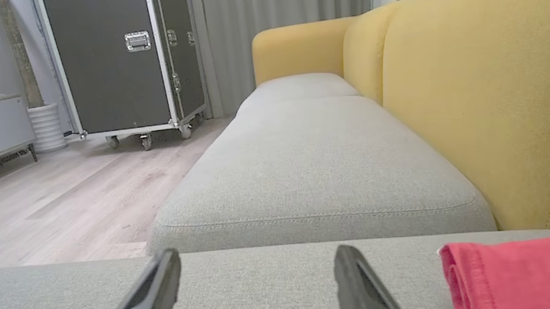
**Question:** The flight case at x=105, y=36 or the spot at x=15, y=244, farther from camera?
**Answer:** The flight case at x=105, y=36.

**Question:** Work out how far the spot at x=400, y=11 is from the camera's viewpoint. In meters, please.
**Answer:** 1.399 meters.

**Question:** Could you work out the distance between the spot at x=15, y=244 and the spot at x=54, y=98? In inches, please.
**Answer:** 97.0 inches.

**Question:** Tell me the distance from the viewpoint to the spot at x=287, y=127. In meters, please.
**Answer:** 1.041 meters.

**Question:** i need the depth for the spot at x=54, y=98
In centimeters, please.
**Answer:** 348.2 centimeters.

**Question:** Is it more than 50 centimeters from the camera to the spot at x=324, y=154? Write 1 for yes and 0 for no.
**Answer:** 1

